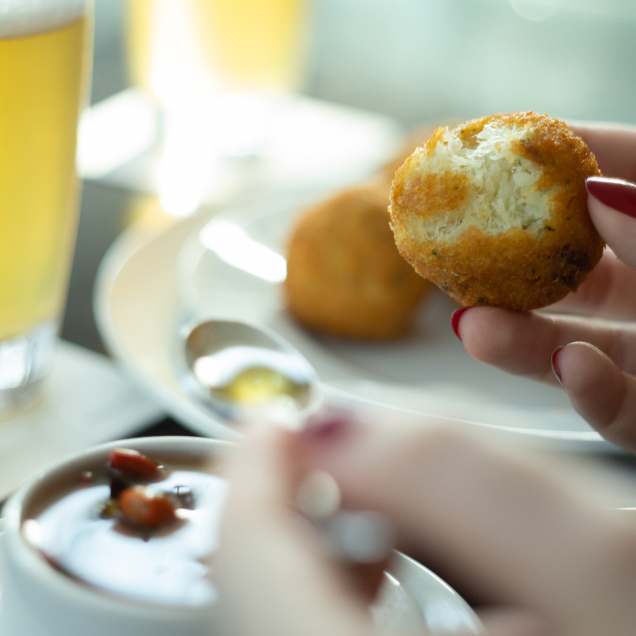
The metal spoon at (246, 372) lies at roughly 38 cm from the camera.
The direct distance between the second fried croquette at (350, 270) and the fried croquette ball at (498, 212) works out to 13 cm.
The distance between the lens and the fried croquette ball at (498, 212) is 31 cm.
